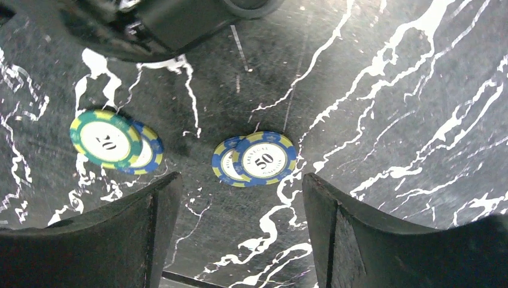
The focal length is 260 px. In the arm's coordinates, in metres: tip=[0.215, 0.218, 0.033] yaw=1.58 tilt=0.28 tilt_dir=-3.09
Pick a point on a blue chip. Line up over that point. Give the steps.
Blue chip: at (265, 151)
Spot straight below the gripper: (241, 162)
Error right in the image ≈ 0.014 m
Error up in the image ≈ 0.009 m
Image right, in the arm's axes = (cos(yaw), sin(yaw)) = (cos(1.58), sin(1.58)) = (-0.009, 1.000)
Image up, in the arm's axes = (-sin(yaw), cos(yaw)) = (-1.000, -0.009)
Move = error right × image right + error up × image up = 0.014 × (-0.009, 1.000) + 0.009 × (-1.000, -0.009) = (-0.009, 0.014) m
Goal = tip + move = (0.215, 0.218) + (-0.009, 0.014) = (0.206, 0.232) m
Distance to move = √((-0.009)² + 0.014²) = 0.017 m
Lined up before the move (within 0.02 m)? 0.017 < 0.02, so yes
